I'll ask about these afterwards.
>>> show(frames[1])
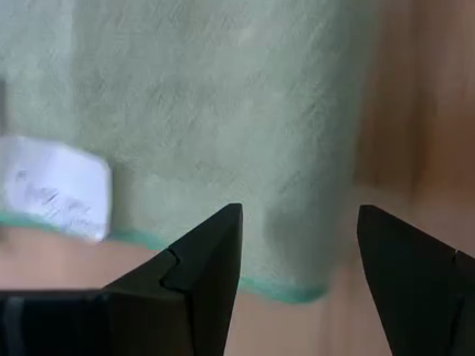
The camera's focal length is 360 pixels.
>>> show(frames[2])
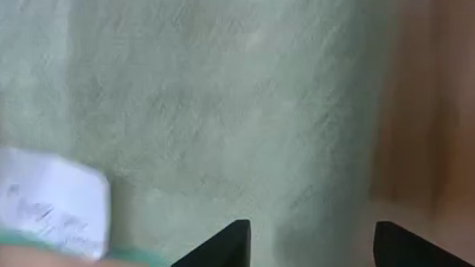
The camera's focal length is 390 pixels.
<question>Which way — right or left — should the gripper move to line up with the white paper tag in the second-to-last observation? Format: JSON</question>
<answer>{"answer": "left"}</answer>
